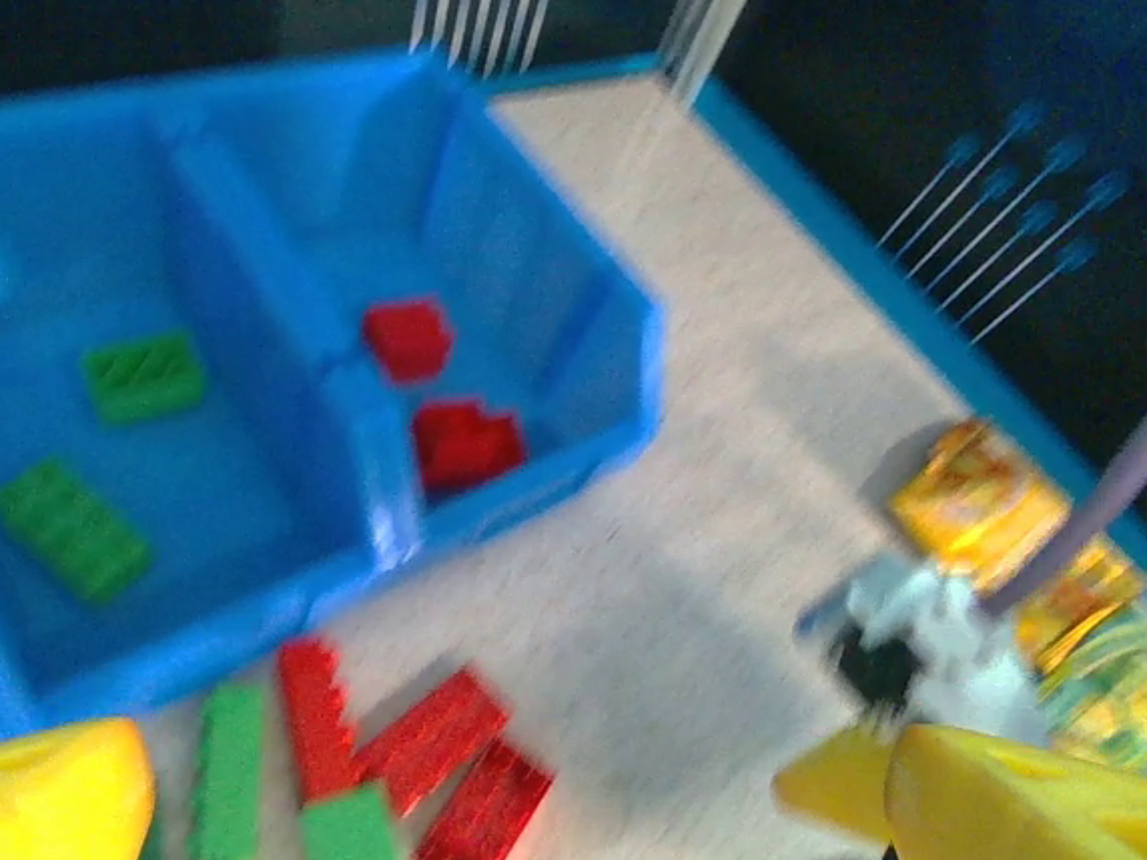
Prompt: I'm curious, is the green brick at (49,510) narrower than 0.6 in? (yes/no)
Response: no

Prompt: Along the horizontal axis of the image, is the blue bin at (239,209) left or right of the green brick at (49,510)?
Response: right

Prompt: Which way, up or down in the image, would the green brick at (49,510) have to slide to end up at the blue bin at (239,209)?
Response: up

